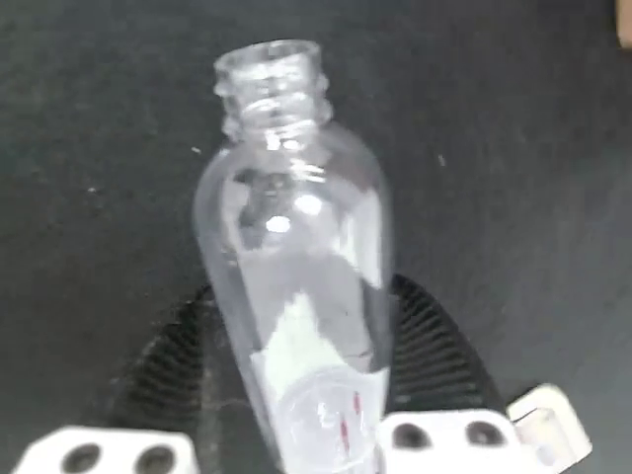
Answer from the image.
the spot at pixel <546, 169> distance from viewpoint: 5.7 inches
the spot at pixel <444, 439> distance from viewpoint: 2.9 inches
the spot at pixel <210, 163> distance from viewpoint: 4.4 inches
